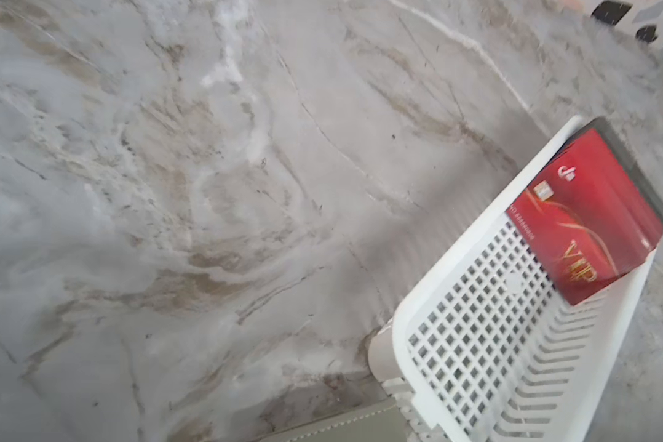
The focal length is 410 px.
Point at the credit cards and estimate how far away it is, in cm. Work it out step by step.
Location: (583, 220)
Edge pixels: (551, 159), (626, 273)
Span in pixels = sqrt((626 - 551)**2 + (273 - 159)**2) = 136 px
Physical span ~ 8.6 cm
Depth = focal length * physical span / span in pixels = 410 * 8.6 / 136 = 25.9 cm
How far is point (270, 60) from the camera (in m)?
0.241
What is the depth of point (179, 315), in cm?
17.1
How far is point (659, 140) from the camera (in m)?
0.471
